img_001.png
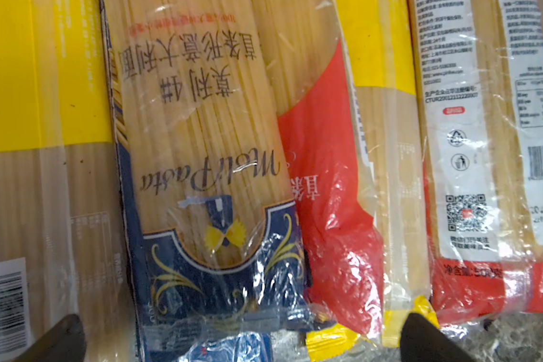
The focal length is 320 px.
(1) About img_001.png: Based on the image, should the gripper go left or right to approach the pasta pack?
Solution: right
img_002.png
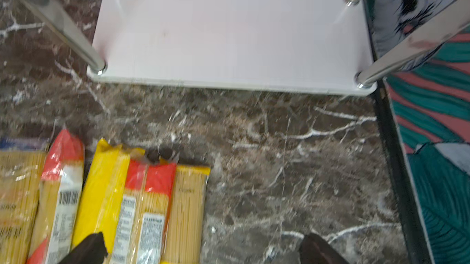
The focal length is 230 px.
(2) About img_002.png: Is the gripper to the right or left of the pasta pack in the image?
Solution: right
